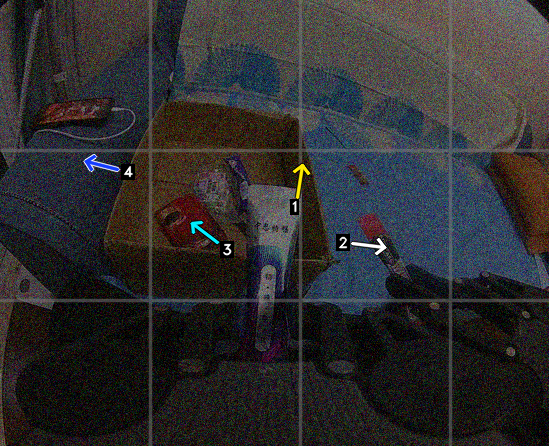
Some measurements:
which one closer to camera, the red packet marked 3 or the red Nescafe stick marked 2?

red Nescafe stick

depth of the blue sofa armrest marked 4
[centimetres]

29.1

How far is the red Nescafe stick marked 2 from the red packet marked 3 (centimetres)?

28.6

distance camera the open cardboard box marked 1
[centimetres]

44.4

